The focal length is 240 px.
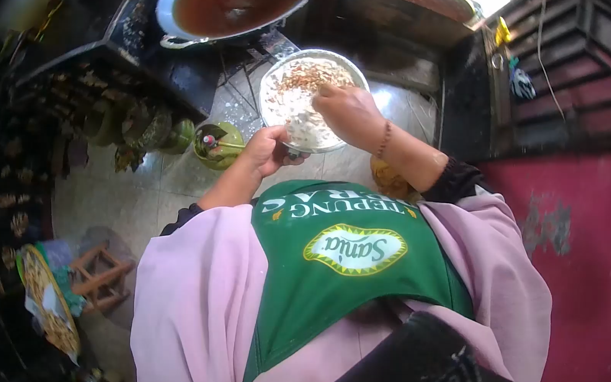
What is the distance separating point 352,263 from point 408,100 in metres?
1.425

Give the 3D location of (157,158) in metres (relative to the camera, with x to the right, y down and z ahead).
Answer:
(-0.958, -0.209, 1.304)

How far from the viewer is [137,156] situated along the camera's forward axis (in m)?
1.236

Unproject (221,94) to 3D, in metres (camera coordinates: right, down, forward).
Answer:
(-0.515, -0.593, 1.301)

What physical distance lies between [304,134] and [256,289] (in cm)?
29.0

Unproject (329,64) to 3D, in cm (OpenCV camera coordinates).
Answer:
(4.2, -22.9, 38.3)

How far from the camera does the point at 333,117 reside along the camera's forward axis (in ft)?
1.040

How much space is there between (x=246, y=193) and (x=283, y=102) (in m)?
0.173

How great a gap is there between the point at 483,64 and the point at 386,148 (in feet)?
3.394

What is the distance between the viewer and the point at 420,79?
1245mm

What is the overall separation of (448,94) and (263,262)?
1427 mm

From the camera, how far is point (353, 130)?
31.3 cm

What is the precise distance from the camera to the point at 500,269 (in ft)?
0.479

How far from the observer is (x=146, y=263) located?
25.9cm

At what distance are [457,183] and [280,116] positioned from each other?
305mm

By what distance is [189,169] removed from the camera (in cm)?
132.3

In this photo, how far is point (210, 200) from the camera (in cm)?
35.2

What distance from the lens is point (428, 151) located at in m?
0.296
